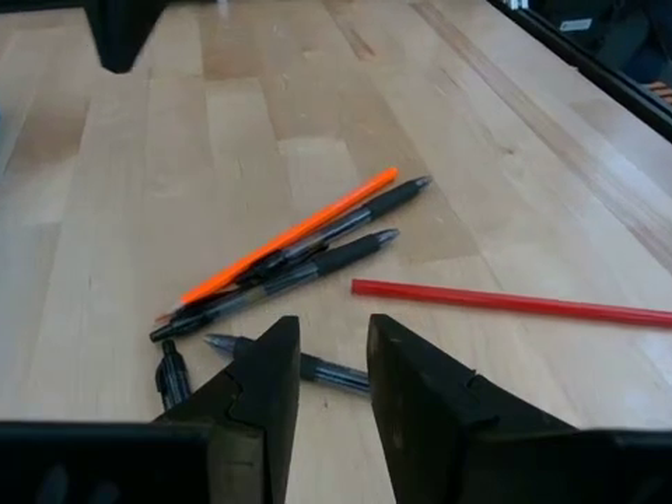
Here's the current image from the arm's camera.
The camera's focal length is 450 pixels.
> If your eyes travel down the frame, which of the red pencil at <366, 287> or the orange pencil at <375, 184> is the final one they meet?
the red pencil
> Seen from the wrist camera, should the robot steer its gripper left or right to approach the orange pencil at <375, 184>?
right
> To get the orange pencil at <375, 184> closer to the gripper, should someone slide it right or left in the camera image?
left
